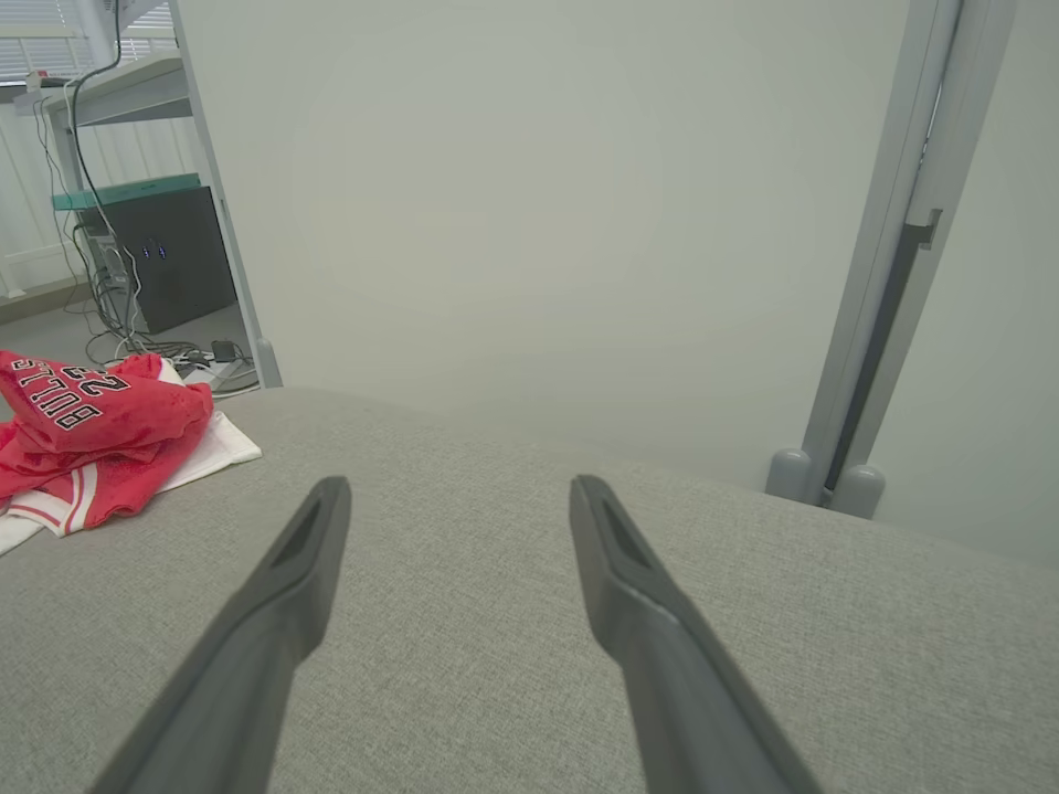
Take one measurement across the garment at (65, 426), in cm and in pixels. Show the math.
Real size ≈ 11.8 cm
Opposite edges: (63, 534), (67, 366)
Apparent size = √((67 − 63)² + (534 − 366)²) = 168 px
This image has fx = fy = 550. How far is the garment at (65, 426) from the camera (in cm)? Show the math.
Depth = focal length × real size / apparent size = 550 × 11.8 / 168 = 38.6 cm
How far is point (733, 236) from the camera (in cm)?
56.6
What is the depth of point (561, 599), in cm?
28.1
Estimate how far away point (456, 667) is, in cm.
24.9
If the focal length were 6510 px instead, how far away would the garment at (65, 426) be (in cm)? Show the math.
Depth = focal length × real size / apparent size = 6510 × 11.8 / 168 = 457.2 cm
